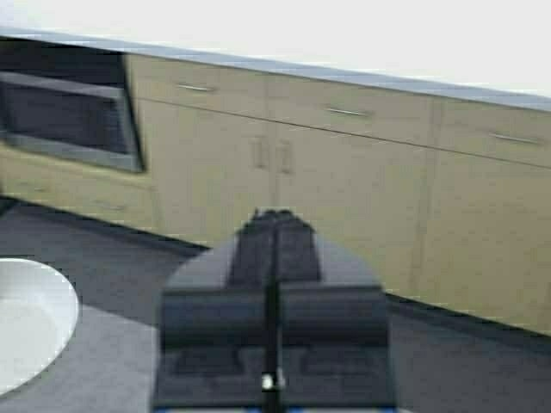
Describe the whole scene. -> Beige cabinets and drawers with slim handles run along the back under a pale countertop, with a silver and black microwave-like appliance set in at the left. A dark gripper is at the bottom centre, above a grey floor. Part of a round white object shows at the left edge.
Find the real distance, not the image one, between the built-in oven at pixel (x=69, y=120) and the surface at (x=279, y=169). In metres, please. No need to be exact. -> 0.7
Tell me: the surface at (x=201, y=94) or the built-in oven at pixel (x=69, y=120), which is nearer the camera? -> surface at (x=201, y=94)
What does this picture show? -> A dark gripper points toward a row of beige kitchen cabinets, with a built-in appliance that looks like a microwave on the left.
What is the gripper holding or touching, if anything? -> Nothing that can be seen
please estimate depth for the surface at (x=176, y=231)
In metres, please. No need to be exact. -> 1.8
